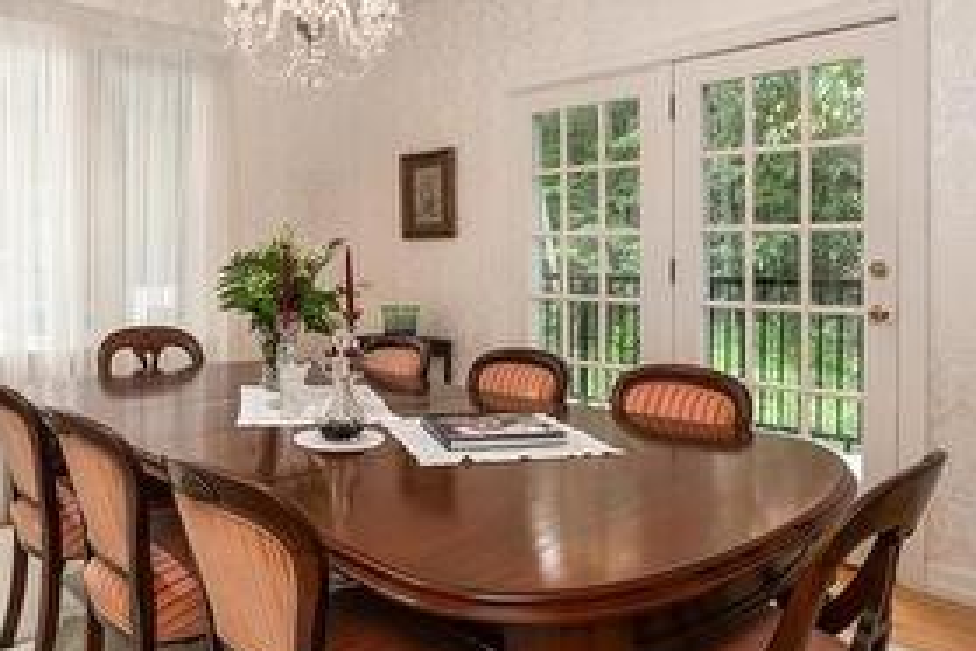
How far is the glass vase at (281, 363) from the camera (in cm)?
237.1
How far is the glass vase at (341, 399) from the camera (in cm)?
191.9
